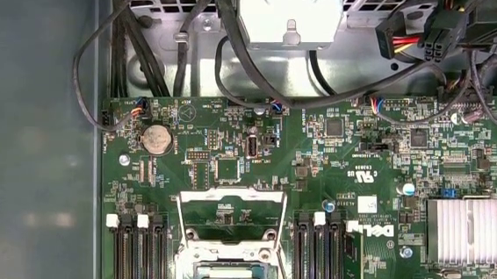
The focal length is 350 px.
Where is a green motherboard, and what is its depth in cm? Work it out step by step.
Location: (355, 176)
Edge pixels: (103, 219), (428, 224)
Span in pixels = √((428 − 103)² + (224 − 219)²) = 325 px
Real span ≈ 22.0 cm
Distance from the camera = focal length × real span / span in pixels = 350 × 22.0 / 325 = 23.7 cm
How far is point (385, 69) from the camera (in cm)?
25.3
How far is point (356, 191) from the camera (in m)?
0.239
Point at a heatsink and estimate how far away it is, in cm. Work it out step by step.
Location: (462, 225)
Edge pixels: (463, 199), (463, 263)
Span in pixels = 263 − 199 = 64 px
Real span ≈ 4.2 cm
Distance from the camera = focal length × real span / span in pixels = 350 × 4.2 / 64 = 23.0 cm
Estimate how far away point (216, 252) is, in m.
0.235
